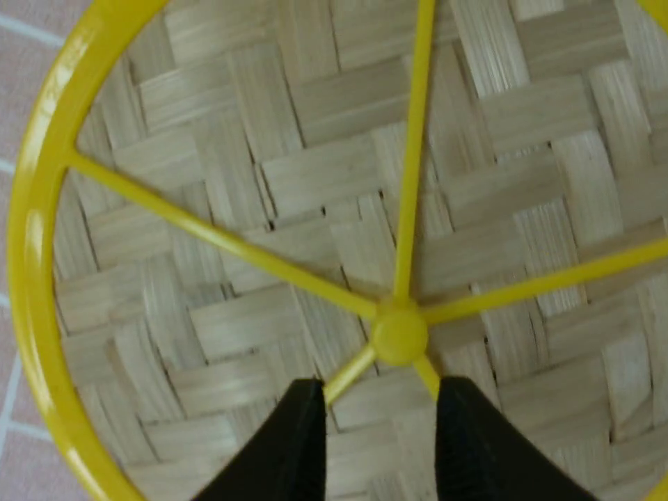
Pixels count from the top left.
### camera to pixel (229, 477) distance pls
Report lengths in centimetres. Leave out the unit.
8.2

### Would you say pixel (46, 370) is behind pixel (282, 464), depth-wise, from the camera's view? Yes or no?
Yes

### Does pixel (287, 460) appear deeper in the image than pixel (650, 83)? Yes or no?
No

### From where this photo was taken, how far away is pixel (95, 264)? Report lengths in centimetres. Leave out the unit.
17.7

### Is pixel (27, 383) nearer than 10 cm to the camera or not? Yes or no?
No

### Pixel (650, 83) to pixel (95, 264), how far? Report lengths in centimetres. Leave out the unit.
15.5

